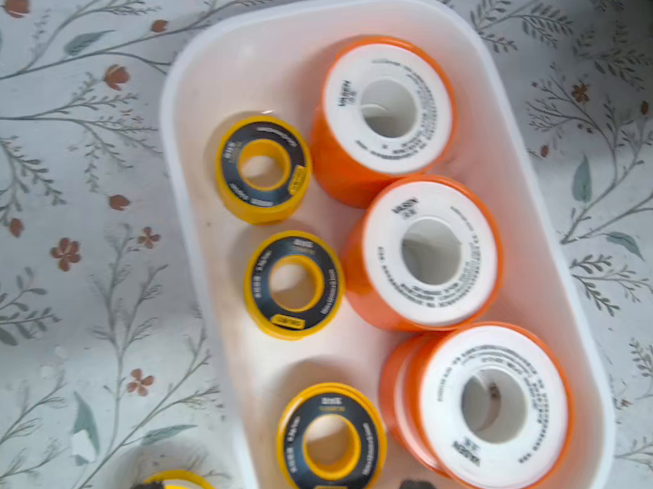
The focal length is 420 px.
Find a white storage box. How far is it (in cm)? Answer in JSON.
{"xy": [253, 63], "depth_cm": 21.8}
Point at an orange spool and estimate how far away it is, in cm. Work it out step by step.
Pixel: (385, 122)
Opposite edges: (317, 110), (450, 139)
Apparent span = √((450 − 317)² + (139 − 110)²) = 136 px
Actual span ≈ 7.1 cm
Distance from the camera = focal length × actual span ÷ apparent span = 420 × 7.1 ÷ 136 = 21.9 cm
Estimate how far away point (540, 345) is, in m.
0.198
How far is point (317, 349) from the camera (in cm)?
23.4
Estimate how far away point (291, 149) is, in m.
0.241
